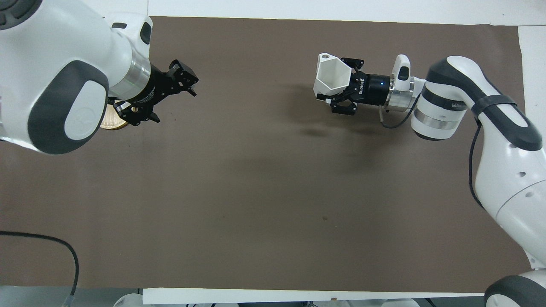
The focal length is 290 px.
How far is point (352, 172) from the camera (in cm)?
84.9
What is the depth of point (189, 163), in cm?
84.7
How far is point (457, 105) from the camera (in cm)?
57.5
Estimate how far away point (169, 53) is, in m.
0.880
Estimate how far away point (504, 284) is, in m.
0.405
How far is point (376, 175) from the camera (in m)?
0.847
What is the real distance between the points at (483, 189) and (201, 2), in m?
0.871
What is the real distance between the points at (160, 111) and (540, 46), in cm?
116.3
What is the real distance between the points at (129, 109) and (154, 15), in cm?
51.9
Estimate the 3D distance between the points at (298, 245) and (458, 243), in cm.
46.2
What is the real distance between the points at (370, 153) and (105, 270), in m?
0.824
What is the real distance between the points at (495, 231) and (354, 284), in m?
0.439
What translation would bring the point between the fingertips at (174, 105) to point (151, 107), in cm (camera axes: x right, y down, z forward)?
-1.5, 1.7, -7.8
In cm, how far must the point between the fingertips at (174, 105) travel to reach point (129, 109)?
10.5
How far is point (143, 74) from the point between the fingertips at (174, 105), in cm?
19.2
